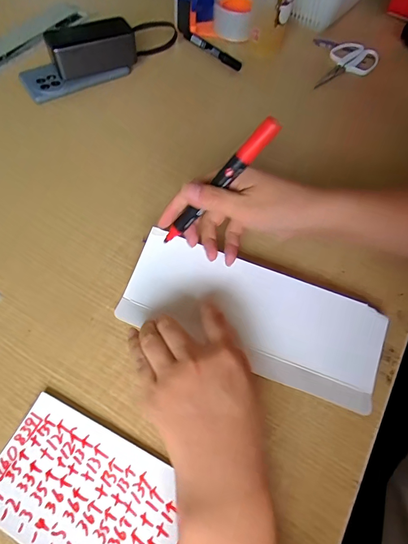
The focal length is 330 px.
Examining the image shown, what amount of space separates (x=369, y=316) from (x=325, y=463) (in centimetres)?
15.9

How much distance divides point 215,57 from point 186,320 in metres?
0.51

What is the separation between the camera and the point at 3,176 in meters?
0.47

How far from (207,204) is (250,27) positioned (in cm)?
57.2

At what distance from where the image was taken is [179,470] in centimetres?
24.7

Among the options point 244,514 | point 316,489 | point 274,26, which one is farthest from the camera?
point 274,26

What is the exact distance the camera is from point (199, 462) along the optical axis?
0.800 feet

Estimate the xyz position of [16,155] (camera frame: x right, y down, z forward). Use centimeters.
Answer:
(-27.7, -17.2, 49.0)

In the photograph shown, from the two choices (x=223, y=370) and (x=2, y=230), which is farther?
(x=2, y=230)

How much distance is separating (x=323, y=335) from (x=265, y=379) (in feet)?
0.28

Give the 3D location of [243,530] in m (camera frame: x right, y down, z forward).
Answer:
(0.027, 0.175, 0.226)

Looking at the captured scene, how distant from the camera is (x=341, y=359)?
0.36 m

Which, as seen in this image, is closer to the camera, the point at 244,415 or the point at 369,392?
the point at 244,415

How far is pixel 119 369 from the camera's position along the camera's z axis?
0.35 meters

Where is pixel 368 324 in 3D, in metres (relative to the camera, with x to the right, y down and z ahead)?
(0.183, 0.058, 0.370)

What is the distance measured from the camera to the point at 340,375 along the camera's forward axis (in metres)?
0.35

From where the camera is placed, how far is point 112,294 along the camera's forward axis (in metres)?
0.38

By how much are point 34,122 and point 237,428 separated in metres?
0.52

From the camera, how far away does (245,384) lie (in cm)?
27.1

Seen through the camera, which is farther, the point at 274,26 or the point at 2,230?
the point at 274,26

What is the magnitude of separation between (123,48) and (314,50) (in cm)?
48.4

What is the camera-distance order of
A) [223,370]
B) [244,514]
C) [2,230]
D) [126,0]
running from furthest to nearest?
[126,0] > [2,230] > [223,370] > [244,514]

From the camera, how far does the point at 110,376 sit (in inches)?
13.51
